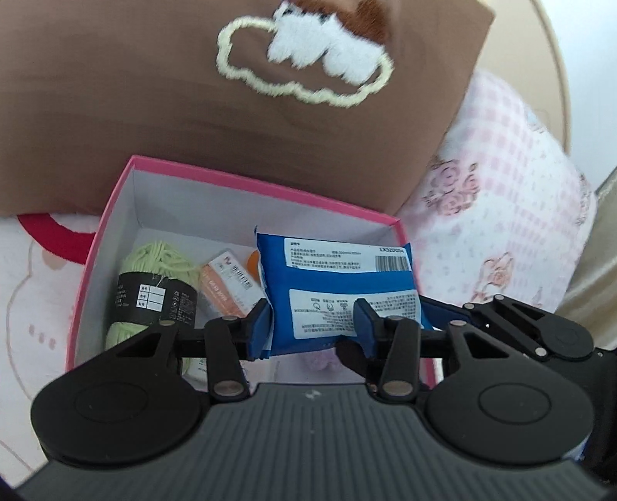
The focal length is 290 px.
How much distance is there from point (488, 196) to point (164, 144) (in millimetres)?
370

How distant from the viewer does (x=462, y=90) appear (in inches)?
9.91

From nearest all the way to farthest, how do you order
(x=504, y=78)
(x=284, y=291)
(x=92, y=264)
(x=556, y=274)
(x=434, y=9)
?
(x=284, y=291) → (x=92, y=264) → (x=434, y=9) → (x=504, y=78) → (x=556, y=274)

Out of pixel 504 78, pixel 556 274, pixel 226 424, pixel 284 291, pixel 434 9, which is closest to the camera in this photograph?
pixel 226 424

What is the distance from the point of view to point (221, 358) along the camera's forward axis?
7.0cm

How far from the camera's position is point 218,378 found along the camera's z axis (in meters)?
0.062

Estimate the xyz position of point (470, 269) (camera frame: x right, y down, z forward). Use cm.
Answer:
(21.4, 4.1, 34.5)

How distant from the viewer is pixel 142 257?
198 millimetres

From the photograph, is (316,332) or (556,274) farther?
(556,274)

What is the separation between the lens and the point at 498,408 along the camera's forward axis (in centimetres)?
4.4

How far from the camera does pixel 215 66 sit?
0.189m

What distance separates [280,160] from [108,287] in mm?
187

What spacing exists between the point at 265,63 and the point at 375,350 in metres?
0.215

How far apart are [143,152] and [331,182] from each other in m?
0.180

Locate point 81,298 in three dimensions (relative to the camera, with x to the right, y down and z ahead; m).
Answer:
(-0.144, 0.037, 0.134)

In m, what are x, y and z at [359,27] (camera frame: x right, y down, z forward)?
(0.040, -0.178, 0.192)

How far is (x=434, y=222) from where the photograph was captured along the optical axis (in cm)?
32.9

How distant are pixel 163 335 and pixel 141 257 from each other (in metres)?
0.151

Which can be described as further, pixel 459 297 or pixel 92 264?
pixel 459 297

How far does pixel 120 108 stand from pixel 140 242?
0.143 metres

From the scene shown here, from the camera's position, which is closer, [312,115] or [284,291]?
[284,291]

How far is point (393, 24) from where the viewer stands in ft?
0.632

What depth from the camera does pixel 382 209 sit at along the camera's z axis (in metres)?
0.319
